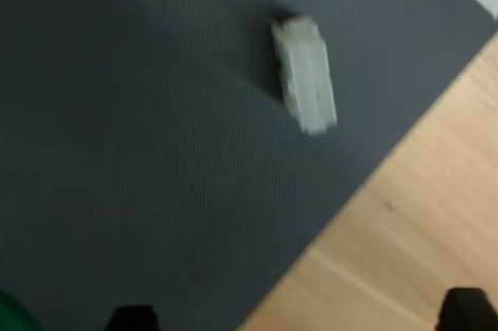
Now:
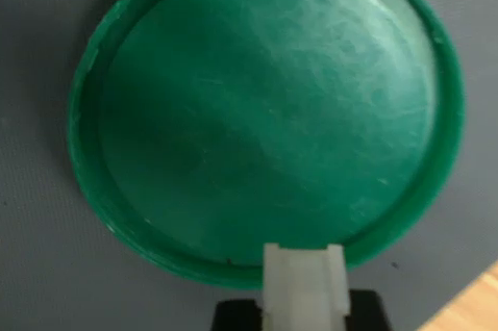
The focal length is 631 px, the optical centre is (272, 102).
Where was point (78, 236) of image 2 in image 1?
out of view
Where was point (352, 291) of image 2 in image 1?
on the gripper
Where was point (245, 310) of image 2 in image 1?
on the gripper
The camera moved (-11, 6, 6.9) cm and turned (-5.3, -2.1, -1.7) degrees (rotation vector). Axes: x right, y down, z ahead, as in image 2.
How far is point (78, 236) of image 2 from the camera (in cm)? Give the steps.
In image 1: out of view, so can't triangulate
Depth by eye: about 16.0 cm
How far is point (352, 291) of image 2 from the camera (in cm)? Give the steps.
In image 1: it moves with the camera, so can't triangulate
Depth by eye: about 10.8 cm
